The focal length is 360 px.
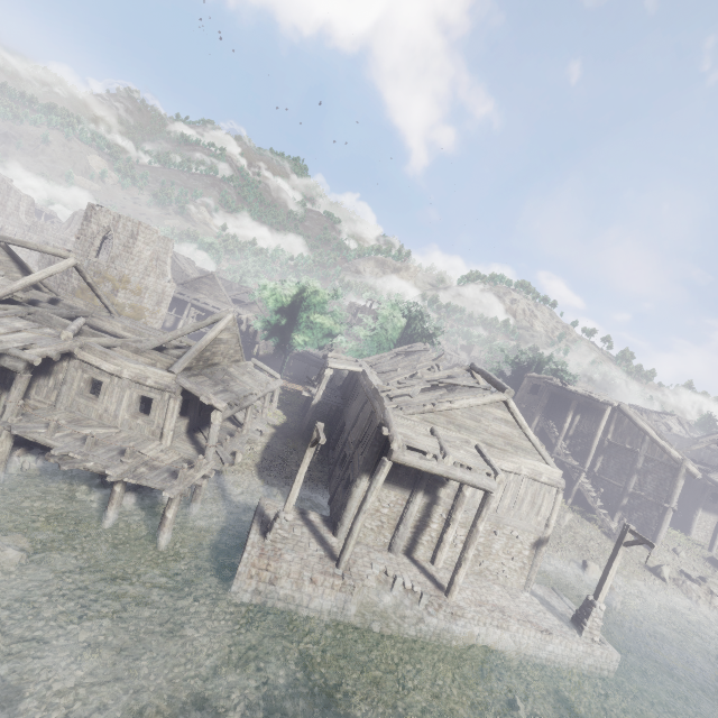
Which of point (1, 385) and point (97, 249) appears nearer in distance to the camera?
point (1, 385)

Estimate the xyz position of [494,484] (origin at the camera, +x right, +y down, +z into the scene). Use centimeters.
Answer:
(532, 492, 1412)

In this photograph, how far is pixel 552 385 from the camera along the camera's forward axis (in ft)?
100

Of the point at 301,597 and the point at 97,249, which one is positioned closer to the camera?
the point at 301,597

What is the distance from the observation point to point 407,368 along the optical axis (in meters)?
23.7

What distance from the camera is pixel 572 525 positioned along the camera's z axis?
25.7 meters

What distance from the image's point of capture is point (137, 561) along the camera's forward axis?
40.8ft

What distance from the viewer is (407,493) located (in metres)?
15.9

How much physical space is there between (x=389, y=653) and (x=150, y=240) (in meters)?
33.5

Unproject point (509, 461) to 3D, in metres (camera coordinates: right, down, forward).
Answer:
(6.95, 4.73, 16.53)

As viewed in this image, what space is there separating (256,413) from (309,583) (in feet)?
44.7

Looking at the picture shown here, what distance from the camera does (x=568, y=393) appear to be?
29.6 metres

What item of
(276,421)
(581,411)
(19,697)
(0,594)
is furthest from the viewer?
(581,411)

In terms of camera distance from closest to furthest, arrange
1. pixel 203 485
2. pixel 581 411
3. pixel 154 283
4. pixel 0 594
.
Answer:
pixel 0 594
pixel 203 485
pixel 581 411
pixel 154 283

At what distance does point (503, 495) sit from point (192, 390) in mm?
14784

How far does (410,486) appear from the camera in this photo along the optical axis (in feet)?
52.1

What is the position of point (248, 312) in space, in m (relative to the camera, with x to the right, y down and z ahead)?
(-14.57, -6.14, 47.34)

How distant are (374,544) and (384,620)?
3.02 m

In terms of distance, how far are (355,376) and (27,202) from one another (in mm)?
54347

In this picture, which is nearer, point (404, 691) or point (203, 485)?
point (404, 691)

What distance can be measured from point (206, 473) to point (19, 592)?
6.24 meters

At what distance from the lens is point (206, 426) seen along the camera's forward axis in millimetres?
18828

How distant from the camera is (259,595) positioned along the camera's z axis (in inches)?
492
